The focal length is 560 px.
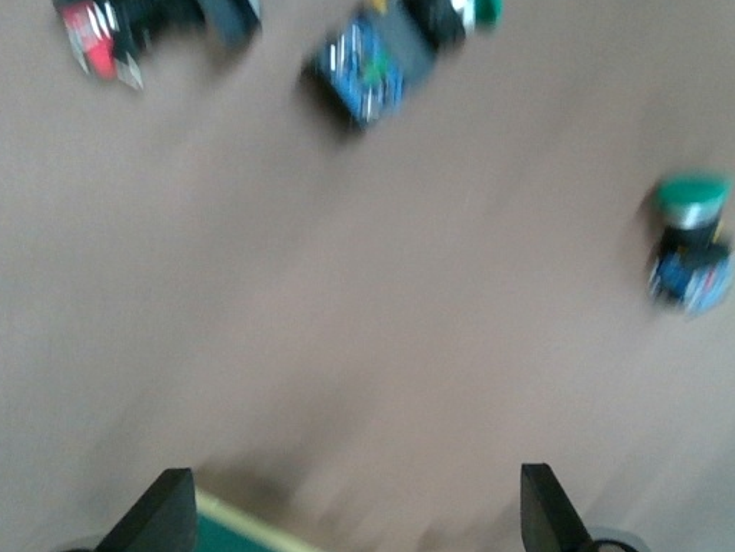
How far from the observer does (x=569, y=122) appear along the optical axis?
0.285 m

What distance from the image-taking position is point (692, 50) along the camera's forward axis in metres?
0.299

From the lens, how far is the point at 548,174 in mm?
290

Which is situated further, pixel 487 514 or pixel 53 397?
pixel 487 514

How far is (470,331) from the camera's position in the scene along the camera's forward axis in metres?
0.302

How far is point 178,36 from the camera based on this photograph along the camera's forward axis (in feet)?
0.695

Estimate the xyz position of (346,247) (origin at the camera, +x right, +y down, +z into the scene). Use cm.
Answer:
(-1.0, -1.3, 26.2)

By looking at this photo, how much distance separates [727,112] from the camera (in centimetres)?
32.2

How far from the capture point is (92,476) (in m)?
0.252

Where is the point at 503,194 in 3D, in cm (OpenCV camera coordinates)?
(7.1, -4.2, 28.3)

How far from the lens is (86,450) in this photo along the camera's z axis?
0.813ft

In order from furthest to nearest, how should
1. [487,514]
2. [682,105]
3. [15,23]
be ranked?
[487,514] → [682,105] → [15,23]

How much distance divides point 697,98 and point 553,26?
0.111 metres

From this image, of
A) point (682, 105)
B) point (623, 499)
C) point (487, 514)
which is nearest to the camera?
point (682, 105)

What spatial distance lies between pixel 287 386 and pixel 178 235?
8.9 centimetres

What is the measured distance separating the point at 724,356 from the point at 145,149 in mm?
401

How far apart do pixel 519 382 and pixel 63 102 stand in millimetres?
266

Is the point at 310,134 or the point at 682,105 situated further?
the point at 682,105

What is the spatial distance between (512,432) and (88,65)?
287 millimetres

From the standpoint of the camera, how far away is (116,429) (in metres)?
0.250

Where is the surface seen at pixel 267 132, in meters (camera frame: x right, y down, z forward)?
(-0.042, -0.060, 0.234)

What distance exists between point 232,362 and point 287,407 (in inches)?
1.49

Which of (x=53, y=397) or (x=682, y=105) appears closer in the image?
(x=53, y=397)
